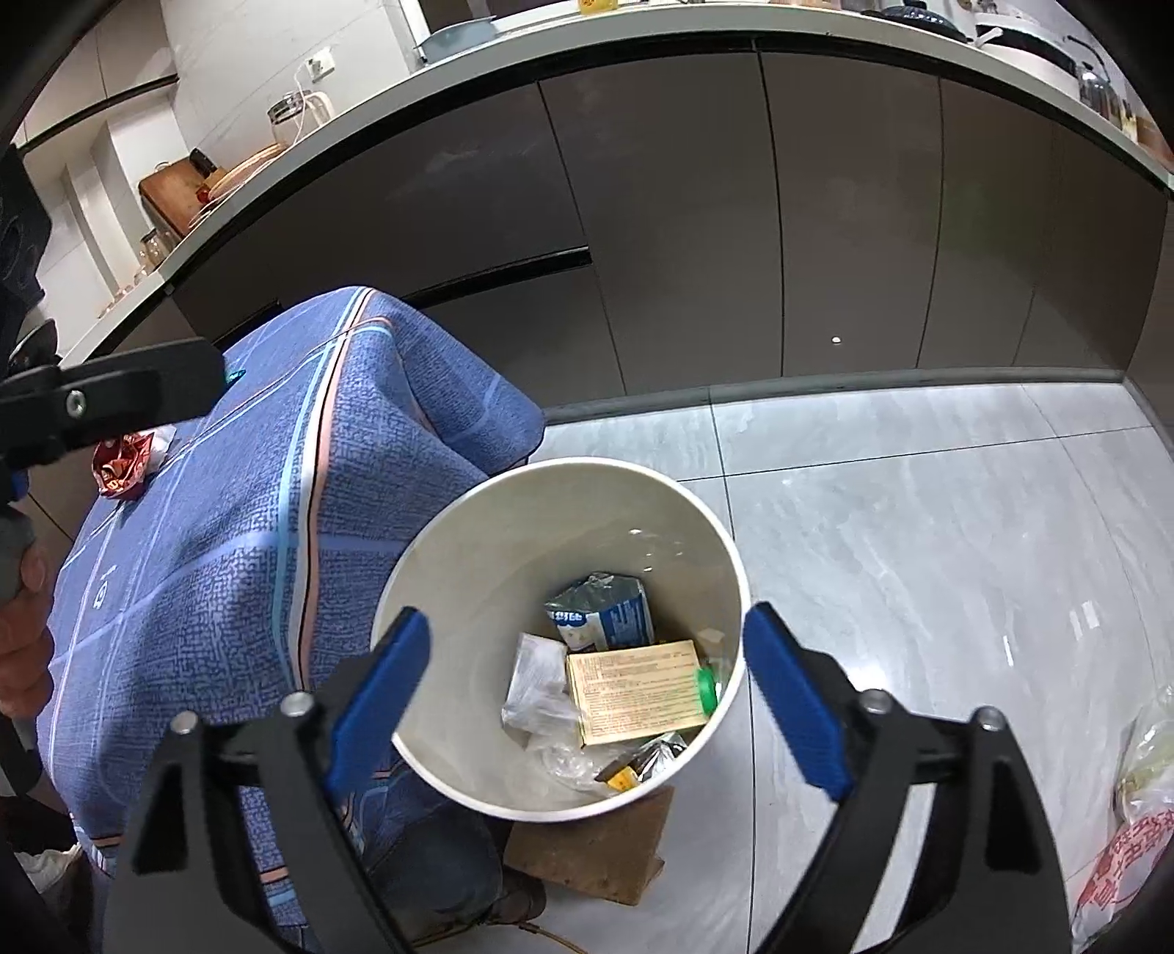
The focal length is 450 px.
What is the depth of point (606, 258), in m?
0.711
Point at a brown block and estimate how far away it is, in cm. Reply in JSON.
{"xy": [594, 851], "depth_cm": 30.6}
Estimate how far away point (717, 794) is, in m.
0.490
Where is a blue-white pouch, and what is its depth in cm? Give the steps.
Pixel: (602, 613)
Opposite edges: (549, 617), (649, 606)
Span in pixels = sqrt((649 - 549)^2 + (617 - 606)^2) = 101 px
Physical span: about 7.7 cm
Distance = focal length * physical span / span in pixels = 450 * 7.7 / 101 = 34.3 cm
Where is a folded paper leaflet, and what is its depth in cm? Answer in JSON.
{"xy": [635, 690], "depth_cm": 31.4}
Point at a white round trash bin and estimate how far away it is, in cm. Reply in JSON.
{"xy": [455, 528], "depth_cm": 26.8}
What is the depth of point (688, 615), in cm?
33.0
